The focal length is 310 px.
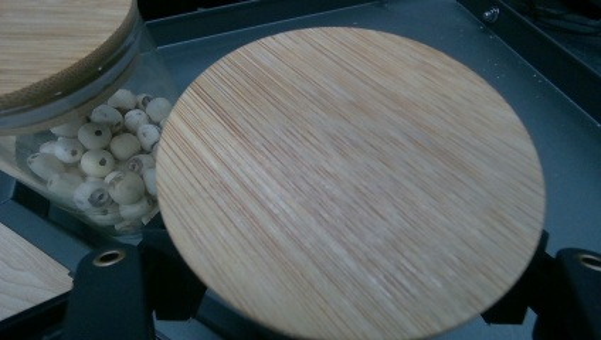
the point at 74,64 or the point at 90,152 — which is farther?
the point at 90,152

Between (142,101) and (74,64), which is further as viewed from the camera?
(142,101)

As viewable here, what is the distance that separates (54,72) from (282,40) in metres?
0.053

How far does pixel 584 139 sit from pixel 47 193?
24.8 cm

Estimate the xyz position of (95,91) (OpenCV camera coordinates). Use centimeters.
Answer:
(-5.4, -2.1, 8.1)

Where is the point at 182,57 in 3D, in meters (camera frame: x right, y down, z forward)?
(-0.081, -0.078, 0.212)

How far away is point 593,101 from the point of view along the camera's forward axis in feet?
0.557

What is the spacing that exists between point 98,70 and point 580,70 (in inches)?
9.12

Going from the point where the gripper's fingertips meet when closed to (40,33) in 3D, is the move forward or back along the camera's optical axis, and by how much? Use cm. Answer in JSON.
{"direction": "back", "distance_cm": 3.4}

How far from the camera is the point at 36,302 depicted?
0.241 meters

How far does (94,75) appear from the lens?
0.256ft

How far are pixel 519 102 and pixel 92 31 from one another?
20.7 cm

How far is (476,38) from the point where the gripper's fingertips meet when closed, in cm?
18.1

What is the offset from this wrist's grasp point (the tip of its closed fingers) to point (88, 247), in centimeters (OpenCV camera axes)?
(-9.1, 2.4, 0.6)

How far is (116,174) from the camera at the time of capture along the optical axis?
105 mm

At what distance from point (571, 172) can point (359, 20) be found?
0.164m

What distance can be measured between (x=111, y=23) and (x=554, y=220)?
0.185m

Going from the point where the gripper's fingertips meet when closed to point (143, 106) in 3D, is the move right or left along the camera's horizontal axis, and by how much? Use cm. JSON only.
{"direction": "left", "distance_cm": 5.8}

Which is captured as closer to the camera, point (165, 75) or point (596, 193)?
point (165, 75)

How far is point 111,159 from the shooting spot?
0.327 ft

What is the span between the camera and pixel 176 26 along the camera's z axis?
211mm

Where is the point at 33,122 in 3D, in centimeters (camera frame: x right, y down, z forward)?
(-6.7, -1.2, 7.7)

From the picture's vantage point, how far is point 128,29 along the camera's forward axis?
0.083 metres

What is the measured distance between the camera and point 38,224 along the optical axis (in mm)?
123

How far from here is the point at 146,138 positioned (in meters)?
0.103

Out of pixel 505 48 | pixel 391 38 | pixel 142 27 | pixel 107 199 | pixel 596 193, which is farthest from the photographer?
pixel 505 48

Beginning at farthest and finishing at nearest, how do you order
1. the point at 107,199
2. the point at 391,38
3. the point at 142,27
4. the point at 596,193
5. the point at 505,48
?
the point at 505,48
the point at 596,193
the point at 107,199
the point at 142,27
the point at 391,38
